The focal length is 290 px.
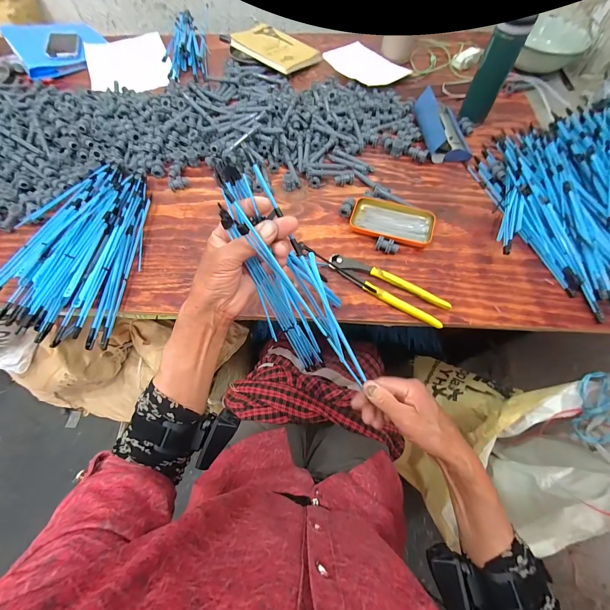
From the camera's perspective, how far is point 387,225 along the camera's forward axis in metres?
0.539

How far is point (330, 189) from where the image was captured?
0.589 metres

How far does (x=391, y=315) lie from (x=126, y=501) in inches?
15.45

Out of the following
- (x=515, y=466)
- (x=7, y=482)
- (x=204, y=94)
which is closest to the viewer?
(x=515, y=466)

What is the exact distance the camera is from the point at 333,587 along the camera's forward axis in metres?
0.207

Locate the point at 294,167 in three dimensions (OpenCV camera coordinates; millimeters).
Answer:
(-22, -289, 606)

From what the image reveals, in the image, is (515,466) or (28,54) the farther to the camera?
(28,54)

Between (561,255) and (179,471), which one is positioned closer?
(179,471)

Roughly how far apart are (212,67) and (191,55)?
65 mm

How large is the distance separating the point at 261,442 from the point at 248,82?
2.881ft

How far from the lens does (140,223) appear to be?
55.9 centimetres

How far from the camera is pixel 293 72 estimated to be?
0.775 m

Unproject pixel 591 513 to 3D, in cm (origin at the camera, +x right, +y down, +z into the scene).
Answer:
(42.2, 30.7, 42.4)

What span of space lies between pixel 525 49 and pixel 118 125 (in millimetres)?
1109

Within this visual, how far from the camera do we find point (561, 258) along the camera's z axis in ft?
1.588

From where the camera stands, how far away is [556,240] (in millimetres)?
494

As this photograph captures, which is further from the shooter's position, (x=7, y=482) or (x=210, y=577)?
(x=7, y=482)

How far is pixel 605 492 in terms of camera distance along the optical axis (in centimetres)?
45.8

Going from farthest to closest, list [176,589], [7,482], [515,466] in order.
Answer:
[7,482] → [515,466] → [176,589]

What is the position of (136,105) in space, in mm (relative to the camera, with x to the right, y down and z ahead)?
(-391, -464, 670)

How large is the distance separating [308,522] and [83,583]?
200 mm

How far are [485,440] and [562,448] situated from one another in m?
0.261

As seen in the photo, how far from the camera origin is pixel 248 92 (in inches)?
28.13
